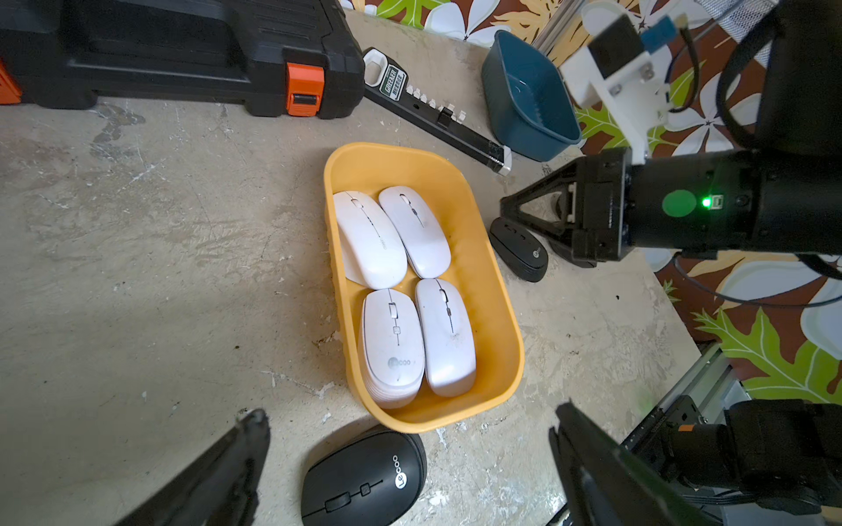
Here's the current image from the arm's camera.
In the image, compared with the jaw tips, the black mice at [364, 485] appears lower.
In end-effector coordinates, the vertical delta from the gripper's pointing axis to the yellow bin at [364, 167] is 2.7 cm up.
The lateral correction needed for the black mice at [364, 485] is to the left.
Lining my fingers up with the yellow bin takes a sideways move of 5.7 cm left.
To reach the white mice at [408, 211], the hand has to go left.
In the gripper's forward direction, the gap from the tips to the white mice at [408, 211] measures 25.2 cm.
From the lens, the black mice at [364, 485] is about 21.0 cm away.
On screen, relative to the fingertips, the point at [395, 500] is lower.
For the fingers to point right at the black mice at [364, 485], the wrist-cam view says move down.
